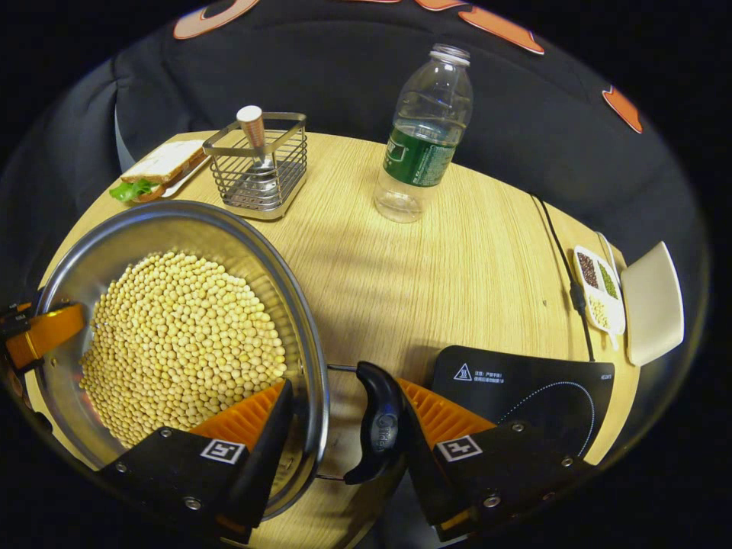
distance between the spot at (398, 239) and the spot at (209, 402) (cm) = 24.0
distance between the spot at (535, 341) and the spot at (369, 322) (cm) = 18.9
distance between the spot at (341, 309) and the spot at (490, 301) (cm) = 15.4
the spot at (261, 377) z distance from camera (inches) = 5.6
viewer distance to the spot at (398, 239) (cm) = 25.4
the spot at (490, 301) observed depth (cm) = 23.0
